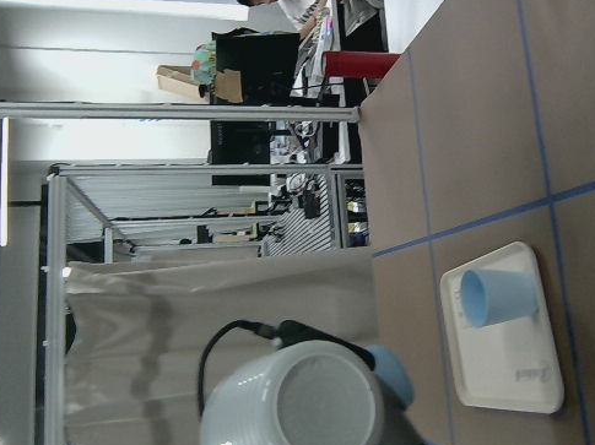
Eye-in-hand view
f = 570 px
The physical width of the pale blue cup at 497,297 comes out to 6.5 cm.
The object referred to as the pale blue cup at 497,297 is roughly 9.9 cm long.
